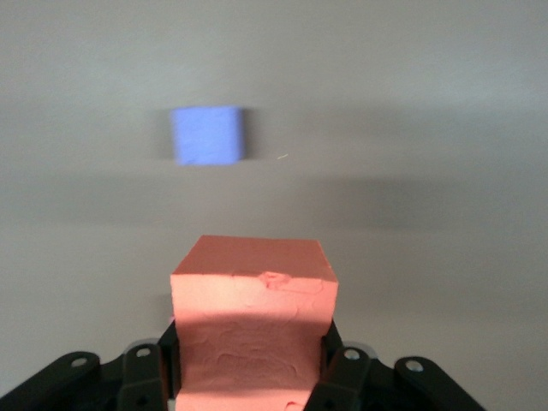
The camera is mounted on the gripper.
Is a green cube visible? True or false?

False.

Is the orange block more than 60 mm from where the picture was taken? True or false? It may not be in the frame, in which case answer 'null'.

True.

Depth reading at the purple cube? It may not be in the frame, in which case answer 'null'.

Around 346 mm.

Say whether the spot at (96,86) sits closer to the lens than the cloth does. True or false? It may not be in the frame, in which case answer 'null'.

null

